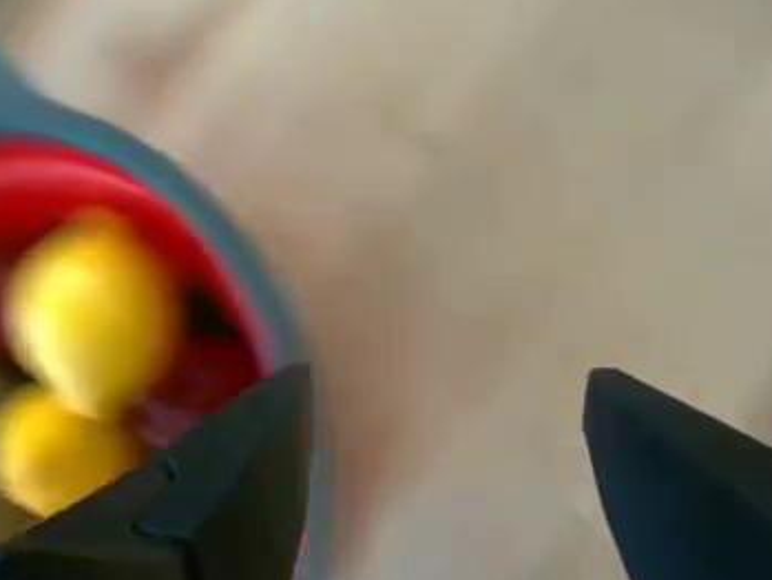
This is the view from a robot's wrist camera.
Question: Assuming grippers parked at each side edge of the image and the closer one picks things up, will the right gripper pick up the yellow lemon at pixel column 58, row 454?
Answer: No

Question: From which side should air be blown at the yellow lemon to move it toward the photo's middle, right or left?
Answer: Left

